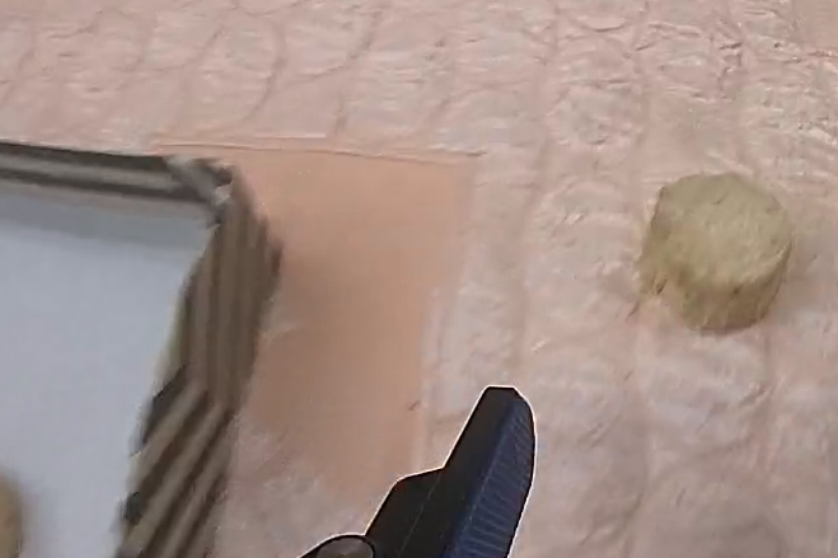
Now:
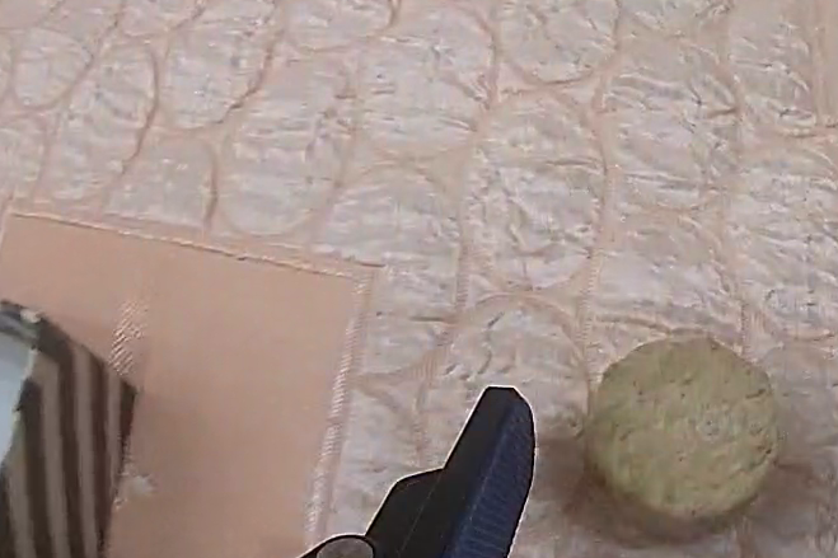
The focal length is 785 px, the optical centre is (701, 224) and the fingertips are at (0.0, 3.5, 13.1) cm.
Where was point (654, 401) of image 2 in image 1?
[696, 213]
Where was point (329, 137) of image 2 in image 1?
[432, 73]
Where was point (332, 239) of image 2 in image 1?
[442, 139]
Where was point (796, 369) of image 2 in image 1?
[798, 215]
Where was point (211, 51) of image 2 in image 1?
[326, 20]
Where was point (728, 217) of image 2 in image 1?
[739, 115]
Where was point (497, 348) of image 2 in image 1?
[574, 205]
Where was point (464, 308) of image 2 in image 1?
[547, 179]
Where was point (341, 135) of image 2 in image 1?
[440, 71]
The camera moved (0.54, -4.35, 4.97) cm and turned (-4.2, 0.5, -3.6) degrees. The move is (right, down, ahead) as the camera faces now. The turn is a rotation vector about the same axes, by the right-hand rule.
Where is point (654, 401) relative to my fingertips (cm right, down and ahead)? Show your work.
Match in image 1: (696, 213)
Lens distortion: small
Corrected for the turn = (696, 213) rotated by (4.2, -0.5, 3.6) degrees = (692, 155)
Parallax in y = 155 - 401 = -246 px
Pixels from centre = 155 - 224 = -69 px
Depth = (focal length · move down - pixels from centre · move ahead) / parallax = (785 · (-4.35) - (-69) · 4.97) / (-246) = (-3414.75 - (-342.93)) / (-246) = -3071.82 / (-246) = 12.5 cm
Right of the camera = (x - centre x) · depth / focal length = (654 - 701) · 12.5 / 785 = -0.7 cm
Down from the camera = (y - centre y) · depth / focal length = (401 - 224) · 12.5 / 785 = 2.8 cm
From the fingertips = (right, down, depth) - fingertips = (-0.7, 2.8, 12.5) - (0.0, 3.5, 13.1) = (-0.7, -0.7, -0.6) cm
Between the fingers? yes
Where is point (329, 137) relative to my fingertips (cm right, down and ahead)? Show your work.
Match in image 1: (432, 73)
Lens distortion: significant, but it mostly cancels in the depth
Corrected for the turn = (432, 73) rotated by (4.2, -0.5, 3.6) degrees = (431, -5)
Parallax in y = -5 - 137 = -142 px
Pixels from centre = -5 - 224 = -229 px
Depth = (focal length · move down - pixels from centre · move ahead) / parallax = (785 · (-4.35) - (-229) · 4.97) / (-142) = (-3414.75 - (-1138.13)) / (-142) = -2276.62 / (-142) = 16.0 cm
Right of the camera ≈ -8.3 cm
Down from the camera ≈ -1.9 cm
From the fingertips = (right, down, depth) - fingertips = (-8.3, -1.9, 16.0) - (0.0, 3.5, 13.1) = (-8.3, -5.4, 2.9) cm
Between the fingers? no
